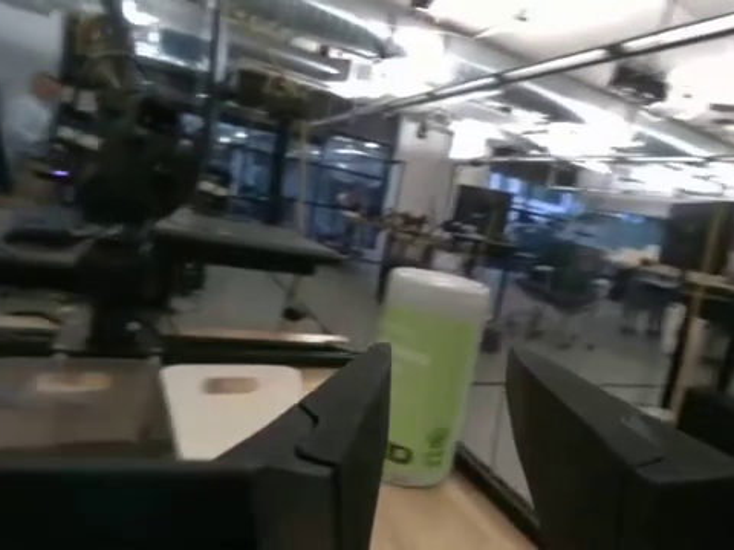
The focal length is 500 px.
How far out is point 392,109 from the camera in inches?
199.18

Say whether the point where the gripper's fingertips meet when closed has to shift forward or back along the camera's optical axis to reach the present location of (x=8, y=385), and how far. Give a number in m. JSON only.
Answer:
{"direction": "forward", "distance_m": 0.344}

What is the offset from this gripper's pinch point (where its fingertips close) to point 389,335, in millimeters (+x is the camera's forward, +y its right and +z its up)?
(394, 3, -42)

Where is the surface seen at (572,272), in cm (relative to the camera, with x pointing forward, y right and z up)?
(459.6, 197.7, 2.3)

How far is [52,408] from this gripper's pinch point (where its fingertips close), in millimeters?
485

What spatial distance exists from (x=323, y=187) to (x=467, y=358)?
191.16 inches

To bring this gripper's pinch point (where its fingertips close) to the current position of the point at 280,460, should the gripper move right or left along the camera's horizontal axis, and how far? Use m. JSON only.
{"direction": "left", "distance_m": 0.031}

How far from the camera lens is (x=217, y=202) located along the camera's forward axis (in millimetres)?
603

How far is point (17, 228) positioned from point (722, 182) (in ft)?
16.287

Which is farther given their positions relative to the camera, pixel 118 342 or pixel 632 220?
pixel 632 220

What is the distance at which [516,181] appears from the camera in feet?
15.661

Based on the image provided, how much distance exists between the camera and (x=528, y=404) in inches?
3.46

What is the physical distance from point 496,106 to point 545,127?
0.528 metres

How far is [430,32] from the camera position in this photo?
462.3cm

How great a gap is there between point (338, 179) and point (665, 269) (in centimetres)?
326.9

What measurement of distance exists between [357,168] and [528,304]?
2219mm

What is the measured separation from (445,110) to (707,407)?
379.7cm

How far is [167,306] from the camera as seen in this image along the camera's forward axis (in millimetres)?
878

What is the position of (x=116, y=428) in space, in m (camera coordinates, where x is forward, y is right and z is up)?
(0.494, -0.238, -0.147)

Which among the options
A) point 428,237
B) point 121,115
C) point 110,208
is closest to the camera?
point 121,115

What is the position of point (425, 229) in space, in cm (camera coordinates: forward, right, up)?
(507.1, 61.5, 46.3)

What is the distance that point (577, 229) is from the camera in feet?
15.033

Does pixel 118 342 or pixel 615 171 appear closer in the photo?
pixel 118 342

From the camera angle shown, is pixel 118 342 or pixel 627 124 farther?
pixel 627 124

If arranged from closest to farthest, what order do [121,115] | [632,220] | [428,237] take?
1. [121,115]
2. [632,220]
3. [428,237]

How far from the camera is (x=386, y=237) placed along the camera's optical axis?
5.182 metres

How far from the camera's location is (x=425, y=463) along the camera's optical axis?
0.497 m
